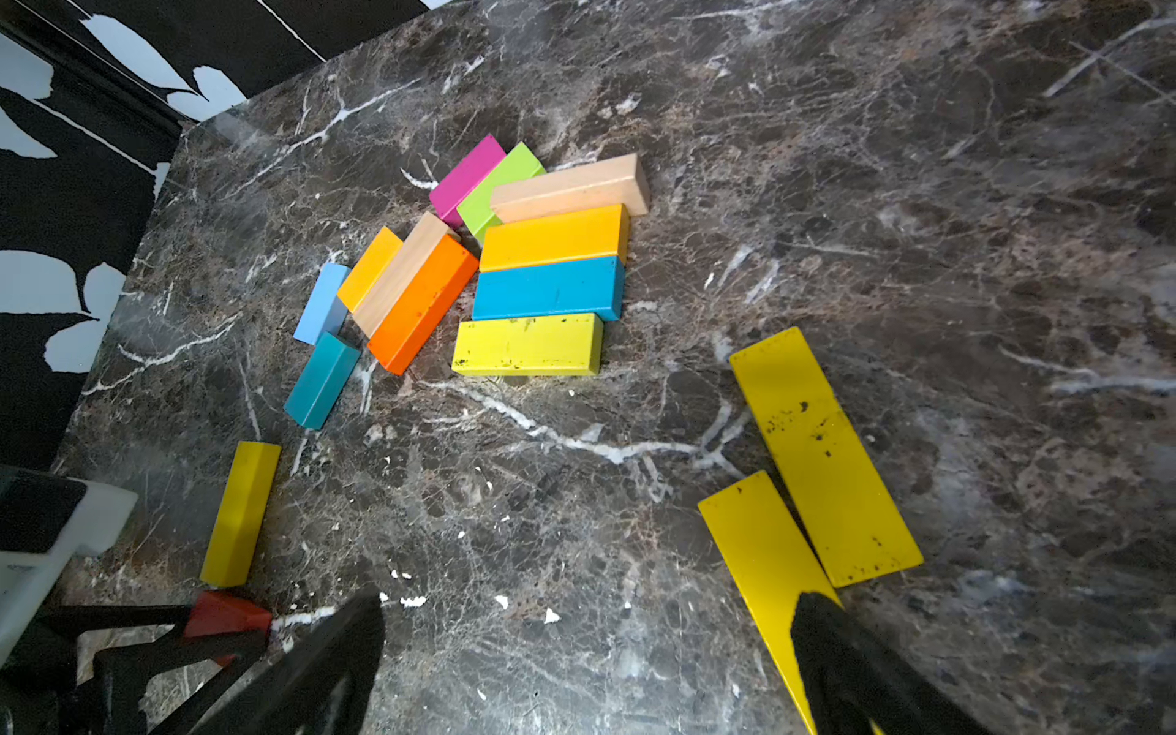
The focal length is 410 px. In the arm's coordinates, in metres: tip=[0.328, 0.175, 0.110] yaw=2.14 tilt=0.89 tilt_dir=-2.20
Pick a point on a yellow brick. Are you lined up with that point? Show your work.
Yellow brick: at (765, 549)
Going straight down, the gripper lands at: (675, 578)
Gap right in the image ≈ 0.039 m
Gap up in the image ≈ 0.012 m
Image right, in the arm's axes = (cos(yaw), sin(yaw)) = (cos(2.14), sin(2.14)) = (-0.539, 0.842)
Image up, in the arm's axes = (-sin(yaw), cos(yaw)) = (-0.842, -0.539)
Move = gap right · image right + gap up · image up = 0.039 · (-0.539, 0.842) + 0.012 · (-0.842, -0.539) = (-0.031, 0.026) m
Target = tip + move = (0.328, 0.175) + (-0.031, 0.026) = (0.297, 0.201) m
Length of the move = √((-0.031)² + 0.026²) = 0.040 m
Lined up (within 0.02 m)? 0.040 ≥ 0.02, so no
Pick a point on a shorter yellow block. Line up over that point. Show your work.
Shorter yellow block: at (536, 345)
Going straight down, the gripper lands at: (675, 578)
Gap right in the image ≈ -0.064 m
Gap up in the image ≈ 0.106 m
Image right, in the arm's axes = (cos(yaw), sin(yaw)) = (cos(2.14), sin(2.14)) = (-0.539, 0.842)
Image up, in the arm's axes = (-sin(yaw), cos(yaw)) = (-0.842, -0.539)
Move = gap right · image right + gap up · image up = -0.064 · (-0.539, 0.842) + 0.106 · (-0.842, -0.539) = (-0.055, -0.111) m
Target = tip + move = (0.328, 0.175) + (-0.055, -0.111) = (0.273, 0.064) m
Length of the move = √((-0.055)² + (-0.111)²) = 0.124 m
Lined up before moving (within 0.02 m)? 0.124 ≥ 0.02, so no
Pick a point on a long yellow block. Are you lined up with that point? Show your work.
Long yellow block: at (859, 534)
Going straight down, the gripper lands at: (675, 578)
Gap right in the image ≈ 0.070 m
Gap up in the image ≈ 0.018 m
Image right, in the arm's axes = (cos(yaw), sin(yaw)) = (cos(2.14), sin(2.14)) = (-0.539, 0.842)
Image up, in the arm's axes = (-sin(yaw), cos(yaw)) = (-0.842, -0.539)
Move = gap right · image right + gap up · image up = 0.070 · (-0.539, 0.842) + 0.018 · (-0.842, -0.539) = (-0.053, 0.049) m
Target = tip + move = (0.328, 0.175) + (-0.053, 0.049) = (0.275, 0.224) m
Length of the move = √((-0.053)² + 0.049²) = 0.072 m
Lined up (within 0.02 m)? 0.072 ≥ 0.02, so no
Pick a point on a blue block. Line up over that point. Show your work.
Blue block: at (577, 286)
Going straight down, the gripper lands at: (675, 578)
Gap right in the image ≈ -0.039 m
Gap up in the image ≈ 0.134 m
Image right, in the arm's axes = (cos(yaw), sin(yaw)) = (cos(2.14), sin(2.14)) = (-0.539, 0.842)
Image up, in the arm's axes = (-sin(yaw), cos(yaw)) = (-0.842, -0.539)
Move = gap right · image right + gap up · image up = -0.039 · (-0.539, 0.842) + 0.134 · (-0.842, -0.539) = (-0.092, -0.105) m
Target = tip + move = (0.328, 0.175) + (-0.092, -0.105) = (0.236, 0.070) m
Length of the move = √((-0.092)² + (-0.105)²) = 0.140 m
Lined up before moving (within 0.02 m)? 0.140 ≥ 0.02, so no
